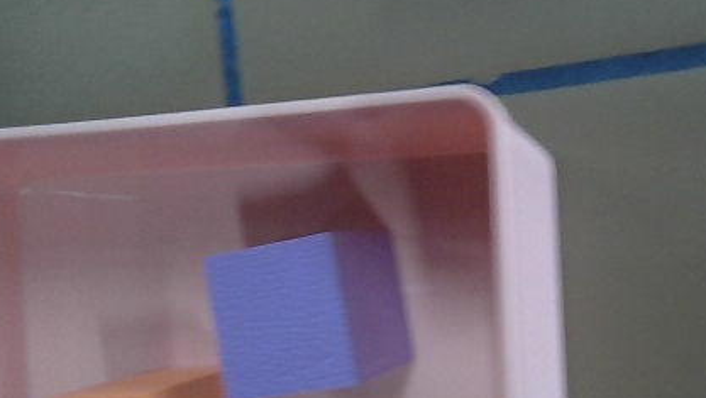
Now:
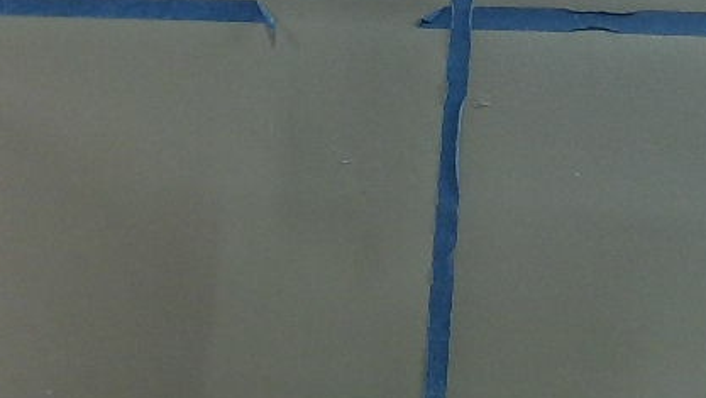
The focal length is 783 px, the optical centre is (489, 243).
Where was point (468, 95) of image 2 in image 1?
out of view
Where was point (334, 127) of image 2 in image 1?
out of view
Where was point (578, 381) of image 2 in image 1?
out of view
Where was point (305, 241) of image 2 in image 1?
out of view
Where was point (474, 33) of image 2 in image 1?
out of view
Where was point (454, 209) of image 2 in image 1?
out of view
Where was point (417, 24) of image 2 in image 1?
out of view
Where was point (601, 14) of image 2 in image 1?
out of view
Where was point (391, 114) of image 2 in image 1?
out of view
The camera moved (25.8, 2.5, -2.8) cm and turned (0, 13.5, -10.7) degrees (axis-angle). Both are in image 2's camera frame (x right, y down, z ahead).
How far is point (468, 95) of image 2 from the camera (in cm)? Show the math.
In image 1: out of view, so can't triangulate
Depth by eye ~ 33.5 cm
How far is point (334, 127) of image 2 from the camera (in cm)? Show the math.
In image 1: out of view, so can't triangulate
Depth by eye ~ 34.0 cm
